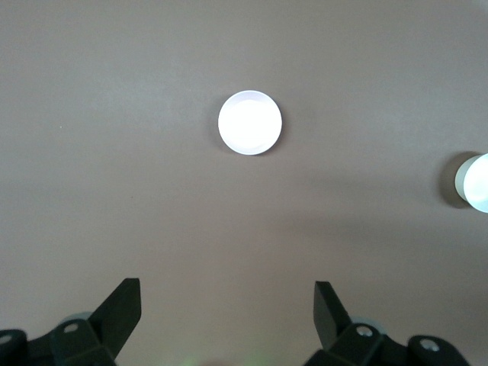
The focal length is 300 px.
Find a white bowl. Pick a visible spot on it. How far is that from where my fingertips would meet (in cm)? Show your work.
Where the fingertips would meet: at (227, 298), depth ≈ 16.4 cm
White bowl: at (474, 181), depth ≈ 56.9 cm
Ahead = object depth − fingertip depth = 56.9 − 16.4 = 40.5 cm
Right of the fingertips ≈ 45.4 cm
Down from the fingertips ≈ -7.1 cm
Distance = √(ahead² + right² + down²) = √(40.5² + 45.4² + (-7.1)²) = 61.3 cm
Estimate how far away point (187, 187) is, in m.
0.625
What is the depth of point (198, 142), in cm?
61.0
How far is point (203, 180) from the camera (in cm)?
62.1
